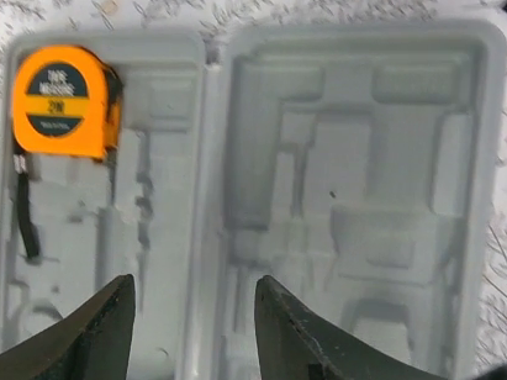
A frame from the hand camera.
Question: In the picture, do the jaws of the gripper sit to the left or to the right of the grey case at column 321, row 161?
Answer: Left

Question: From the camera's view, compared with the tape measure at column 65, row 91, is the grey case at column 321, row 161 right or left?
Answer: Right

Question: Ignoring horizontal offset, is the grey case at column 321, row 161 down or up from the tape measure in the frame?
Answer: Down

